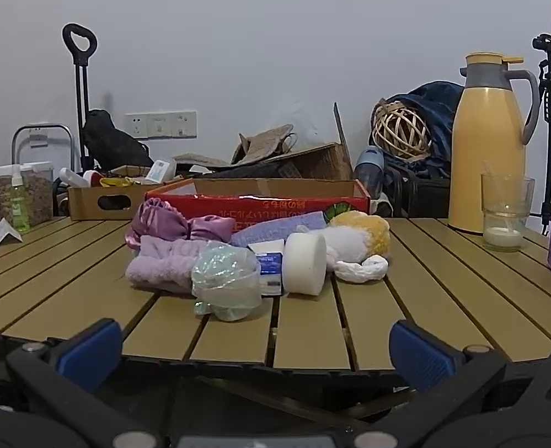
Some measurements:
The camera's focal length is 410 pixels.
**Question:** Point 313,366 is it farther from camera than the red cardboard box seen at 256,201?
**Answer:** no

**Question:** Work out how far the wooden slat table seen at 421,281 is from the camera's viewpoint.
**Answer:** Estimated at 0.434 m.

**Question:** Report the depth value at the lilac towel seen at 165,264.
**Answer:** 0.389 m.

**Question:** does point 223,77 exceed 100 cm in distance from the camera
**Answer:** yes

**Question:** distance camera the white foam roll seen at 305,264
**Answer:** Its depth is about 0.381 m.

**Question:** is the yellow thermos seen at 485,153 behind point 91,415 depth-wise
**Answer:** yes

